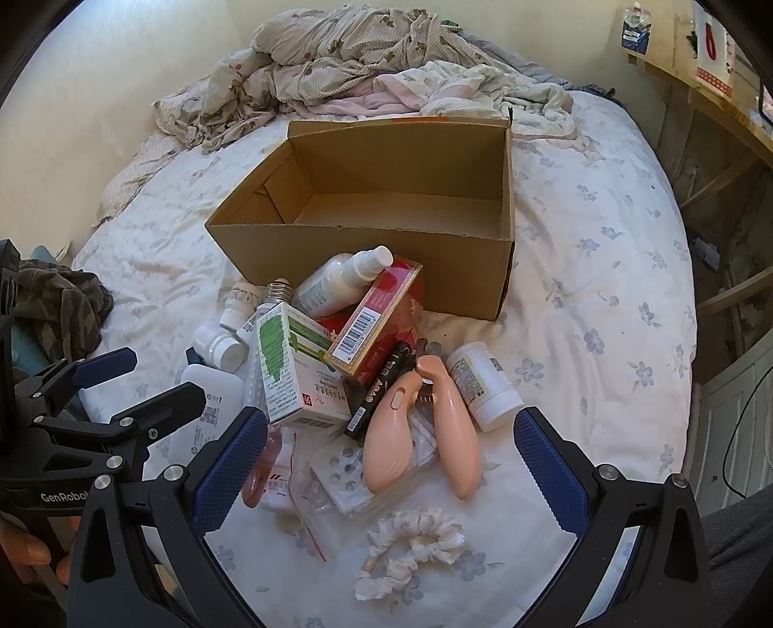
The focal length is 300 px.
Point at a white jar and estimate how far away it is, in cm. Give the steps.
Position in the image: (483, 387)
Edge pixels: (463, 399), (505, 373)
Apparent span = √((505 - 463)² + (399 - 373)²) = 49 px
Physical span ≈ 3.3 cm
Distance from the camera = focal length · physical span / apparent span = 300 · 3.3 / 49 = 20.2 cm
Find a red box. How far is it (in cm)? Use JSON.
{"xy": [377, 319], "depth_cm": 18.3}
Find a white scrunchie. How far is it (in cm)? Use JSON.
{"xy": [411, 546], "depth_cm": 14.6}
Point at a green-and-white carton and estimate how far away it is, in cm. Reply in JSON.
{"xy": [290, 367], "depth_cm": 16.5}
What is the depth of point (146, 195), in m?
0.783
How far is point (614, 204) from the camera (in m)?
0.277
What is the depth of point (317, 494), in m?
0.180
